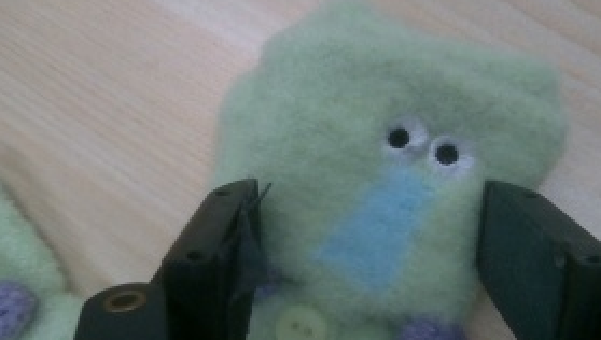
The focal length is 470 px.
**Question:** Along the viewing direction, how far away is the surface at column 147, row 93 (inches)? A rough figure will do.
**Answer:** The depth of the surface at column 147, row 93 is 6 inches.

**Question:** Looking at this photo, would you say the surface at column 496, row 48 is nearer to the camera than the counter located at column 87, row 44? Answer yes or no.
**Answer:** Yes.

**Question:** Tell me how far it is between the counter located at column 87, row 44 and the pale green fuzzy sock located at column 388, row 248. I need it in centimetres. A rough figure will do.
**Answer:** A string stretched from the counter located at column 87, row 44 to the pale green fuzzy sock located at column 388, row 248 would measure 12 centimetres.

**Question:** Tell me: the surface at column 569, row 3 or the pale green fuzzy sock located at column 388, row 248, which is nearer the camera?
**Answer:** Weighing the surface at column 569, row 3 against the pale green fuzzy sock located at column 388, row 248 for camera distance, the nearer is the pale green fuzzy sock located at column 388, row 248.

